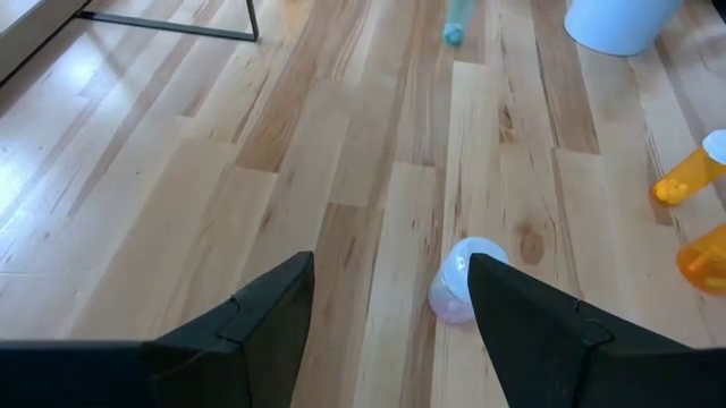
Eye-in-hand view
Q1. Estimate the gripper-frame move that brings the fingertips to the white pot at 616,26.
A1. The gripper should go 24.5 cm to the right, 10.2 cm up and 31.7 cm forward.

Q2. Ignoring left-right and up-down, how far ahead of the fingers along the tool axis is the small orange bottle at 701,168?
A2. 15.5 cm.

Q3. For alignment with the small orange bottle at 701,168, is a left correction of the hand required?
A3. no

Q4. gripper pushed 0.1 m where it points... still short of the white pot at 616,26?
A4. yes

